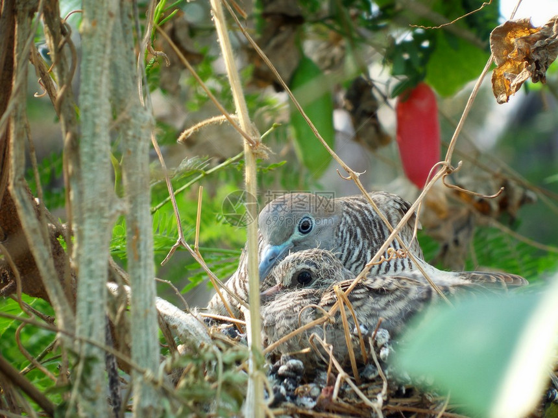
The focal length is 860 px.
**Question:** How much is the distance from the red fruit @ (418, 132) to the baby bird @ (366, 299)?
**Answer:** I'd say 11.6 centimeters.

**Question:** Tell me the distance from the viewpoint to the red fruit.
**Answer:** About 35.4 centimeters from the camera.

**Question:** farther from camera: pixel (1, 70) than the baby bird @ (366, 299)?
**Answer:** No

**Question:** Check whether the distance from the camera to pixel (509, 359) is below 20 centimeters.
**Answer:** Yes

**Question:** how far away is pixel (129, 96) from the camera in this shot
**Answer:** 19.9 centimeters or so.

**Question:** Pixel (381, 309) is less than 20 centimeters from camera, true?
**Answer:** No

